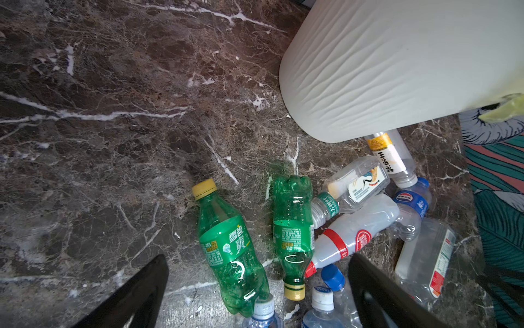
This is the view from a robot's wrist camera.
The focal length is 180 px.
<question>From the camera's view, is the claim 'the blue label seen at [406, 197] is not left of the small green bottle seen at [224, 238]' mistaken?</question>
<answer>no</answer>
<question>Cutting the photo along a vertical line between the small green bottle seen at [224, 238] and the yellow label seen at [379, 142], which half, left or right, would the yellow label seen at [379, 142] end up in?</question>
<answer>right</answer>
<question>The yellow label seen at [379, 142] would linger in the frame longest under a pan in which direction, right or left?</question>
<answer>right</answer>
